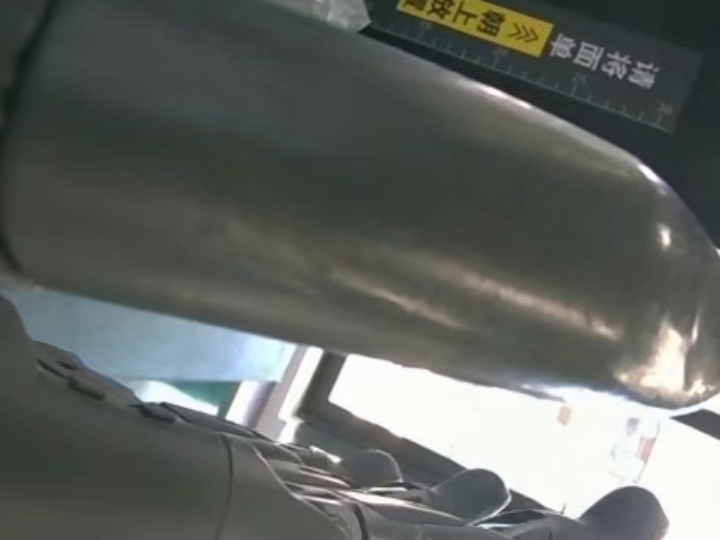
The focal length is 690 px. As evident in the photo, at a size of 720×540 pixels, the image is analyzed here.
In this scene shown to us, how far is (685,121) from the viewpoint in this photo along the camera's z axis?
0.333 m

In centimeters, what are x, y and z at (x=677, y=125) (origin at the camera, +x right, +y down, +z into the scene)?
(16.4, -7.5, 33.5)

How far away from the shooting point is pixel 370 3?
1.320 ft

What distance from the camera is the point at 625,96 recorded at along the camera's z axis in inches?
13.61

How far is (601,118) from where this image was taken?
34.9cm

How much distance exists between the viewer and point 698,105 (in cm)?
33.2

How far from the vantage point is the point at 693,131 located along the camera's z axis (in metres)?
0.331

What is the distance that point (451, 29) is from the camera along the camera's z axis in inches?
15.11

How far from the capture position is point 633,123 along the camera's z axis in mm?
343

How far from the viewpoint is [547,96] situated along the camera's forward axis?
360mm
